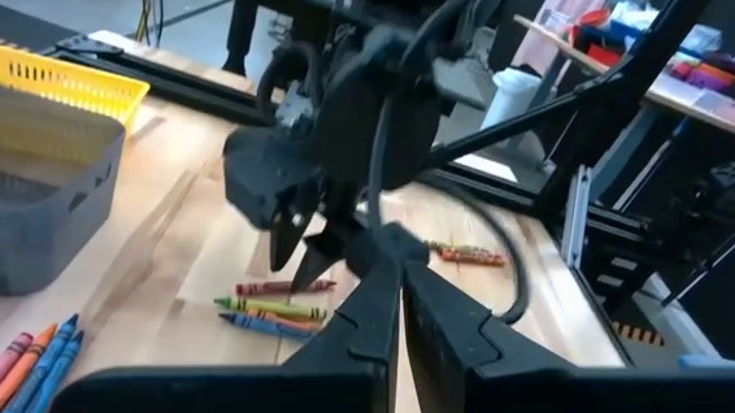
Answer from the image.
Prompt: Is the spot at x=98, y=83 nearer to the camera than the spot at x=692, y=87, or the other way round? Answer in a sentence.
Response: The spot at x=98, y=83 is in front.

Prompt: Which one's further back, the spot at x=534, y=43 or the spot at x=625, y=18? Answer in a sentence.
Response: I'd go with the spot at x=534, y=43.

